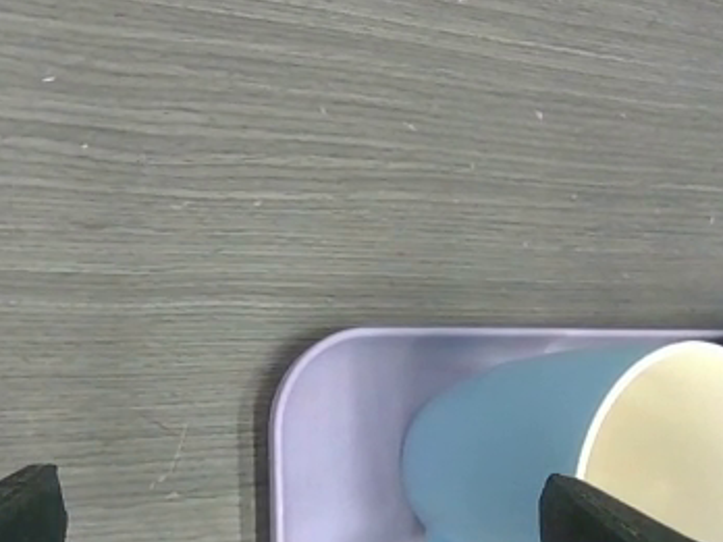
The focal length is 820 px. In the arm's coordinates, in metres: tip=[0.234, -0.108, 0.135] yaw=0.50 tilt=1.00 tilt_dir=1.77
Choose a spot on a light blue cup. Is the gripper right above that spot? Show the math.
Light blue cup: pixel (674, 426)
Going straight down, the gripper lands at: (144, 463)
Gap right in the picture ~ 0.141 m
Gap up in the picture ~ 0.013 m
Picture right, in the arm's axes = (cos(yaw), sin(yaw)) = (cos(0.50), sin(0.50)) = (0.878, 0.479)
Picture up, in the arm's axes = (-sin(yaw), cos(yaw)) = (-0.479, 0.878)
Move = gap right * picture right + gap up * picture up = 0.141 * (0.878, 0.479) + 0.013 * (-0.479, 0.878) = (0.118, 0.079) m
Goal = tip + move = (0.234, -0.108) + (0.118, 0.079) = (0.352, -0.029) m
Distance to move = sqrt(0.118**2 + 0.079**2) = 0.142 m
Lined up (within 0.02 m)? 0.142 >= 0.02, so no
